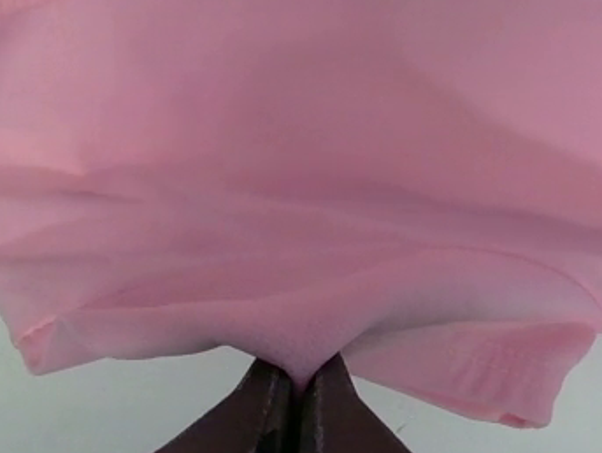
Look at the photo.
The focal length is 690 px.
<question>So how far away from us is the spot at (62, 216) in this picture, in meters?</question>
<answer>0.235 metres</answer>
<question>What's the range from the camera to the spot at (167, 215), in meters?</question>
<answer>0.242 metres</answer>
<question>What's the range from the camera to the spot at (436, 57), in meters?</question>
<answer>0.244 metres</answer>
<question>Is the camera more than 0.1 metres away from the spot at (109, 266)? True or false?</question>
<answer>true</answer>
<question>Is the camera more than 0.55 metres away from the spot at (439, 88)? True or false?</question>
<answer>false</answer>
<question>Roughly how far is the spot at (109, 266) from the spot at (30, 192) in the actual scene, in meters?</question>
<answer>0.036 metres</answer>
<question>At what distance from the camera does the spot at (178, 13) appear, in meters?</question>
<answer>0.221 metres</answer>
<question>What's the distance between the spot at (167, 215) and the spot at (439, 88), in meters?</question>
<answer>0.107 metres</answer>
